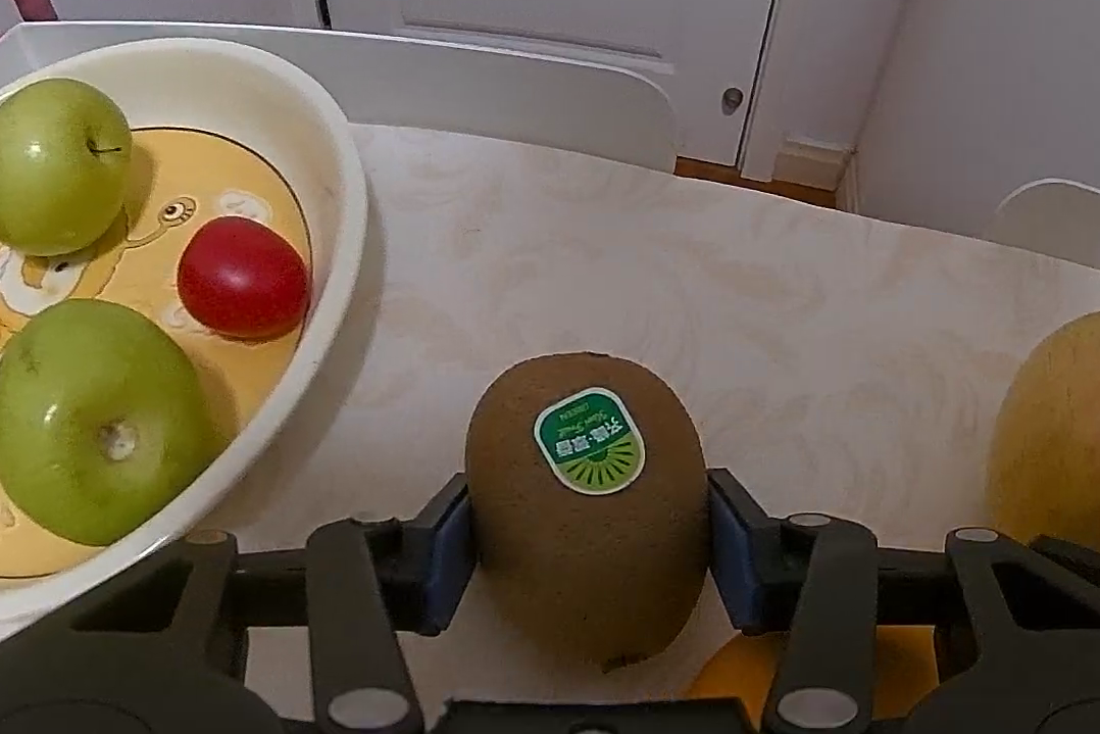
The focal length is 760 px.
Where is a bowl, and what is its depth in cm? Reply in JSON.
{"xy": [187, 95], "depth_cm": 22.6}
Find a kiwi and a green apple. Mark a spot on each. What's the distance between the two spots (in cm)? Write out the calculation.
Kiwi: pixel (584, 449), depth: about 13.1 cm
Green apple: pixel (102, 427), depth: about 12.5 cm
Gap across the image: about 9.4 cm
Depth gap = 13.1 - 12.5 = 0.6 cm
Straight-line distance = sqrt(gap across the image^2 + depth gap^2) = sqrt(9.4^2 + 0.6^2) = 9.4 cm
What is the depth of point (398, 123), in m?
0.24
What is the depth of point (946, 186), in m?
0.77
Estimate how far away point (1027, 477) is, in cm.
14.3
